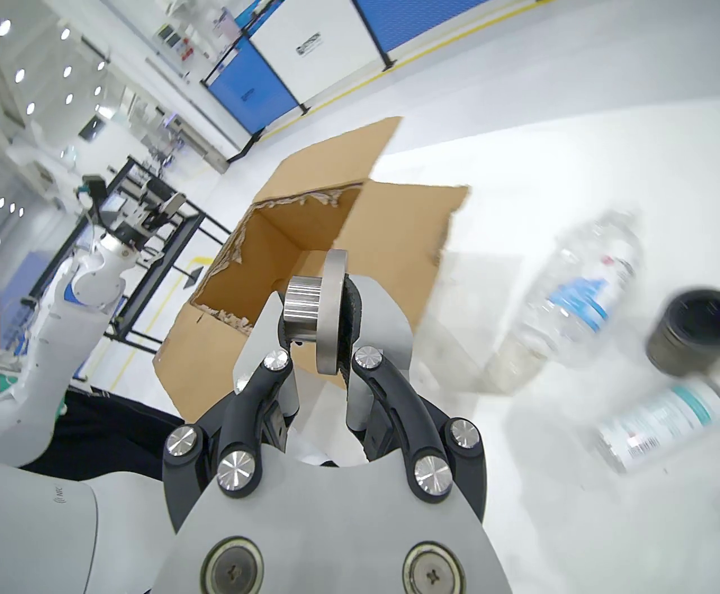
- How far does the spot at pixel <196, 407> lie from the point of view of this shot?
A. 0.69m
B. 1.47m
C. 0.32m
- C.
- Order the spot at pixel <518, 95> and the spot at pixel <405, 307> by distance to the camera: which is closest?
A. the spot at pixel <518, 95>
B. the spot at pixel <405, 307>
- B.
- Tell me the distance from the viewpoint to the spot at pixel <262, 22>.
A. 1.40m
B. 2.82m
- B.
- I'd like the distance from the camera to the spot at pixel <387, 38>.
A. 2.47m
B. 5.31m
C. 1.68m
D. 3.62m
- A.
